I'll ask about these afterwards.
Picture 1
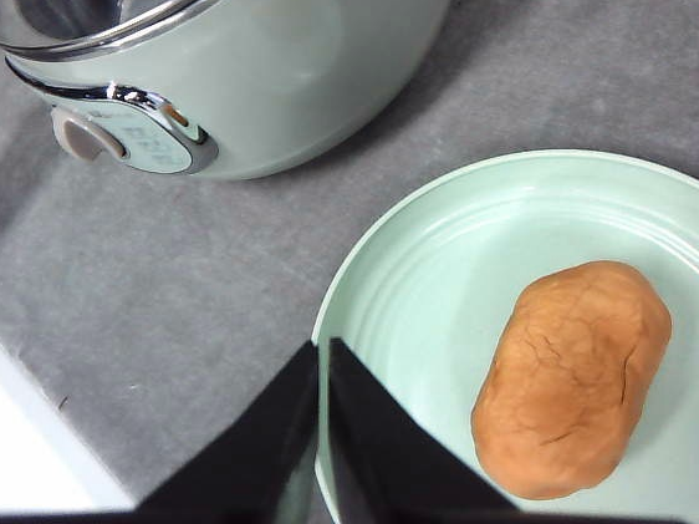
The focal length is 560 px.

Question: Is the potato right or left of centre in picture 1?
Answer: right

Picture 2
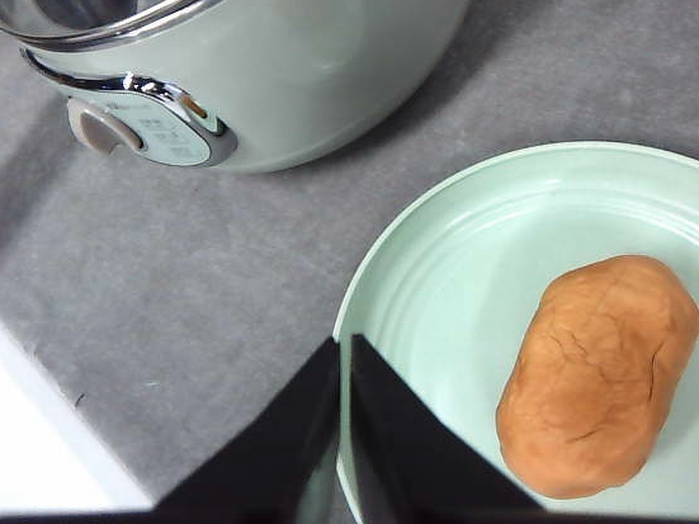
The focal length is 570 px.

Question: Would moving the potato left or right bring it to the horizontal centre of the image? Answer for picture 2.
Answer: left

